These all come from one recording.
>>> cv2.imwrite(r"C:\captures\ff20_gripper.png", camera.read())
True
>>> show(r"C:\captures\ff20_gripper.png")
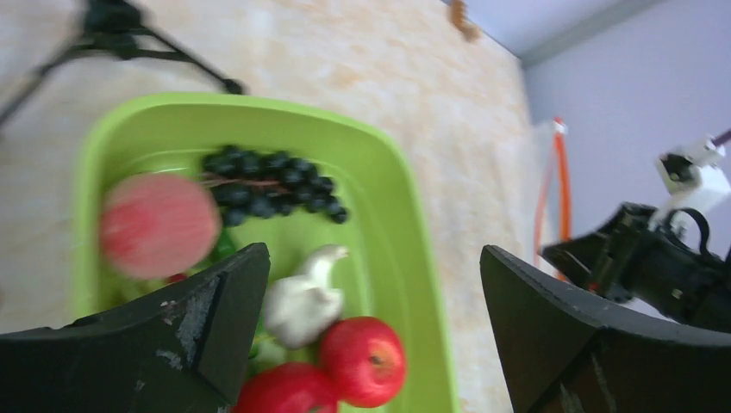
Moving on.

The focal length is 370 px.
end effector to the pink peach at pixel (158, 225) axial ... 2.0 inches
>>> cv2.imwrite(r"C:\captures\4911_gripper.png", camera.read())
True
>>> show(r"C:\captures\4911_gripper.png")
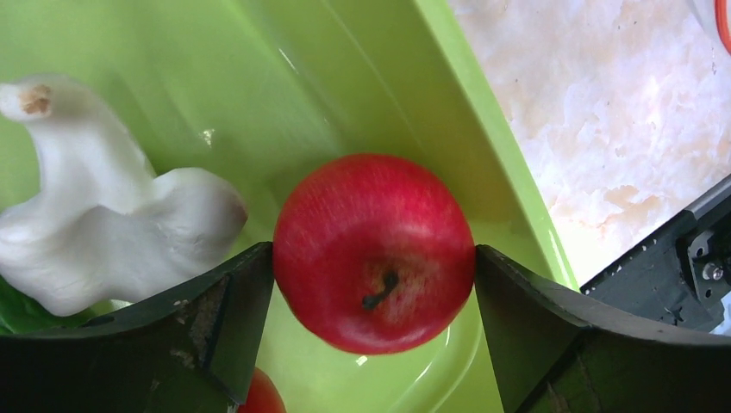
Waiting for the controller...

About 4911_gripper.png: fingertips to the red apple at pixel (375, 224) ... 1.3 inches
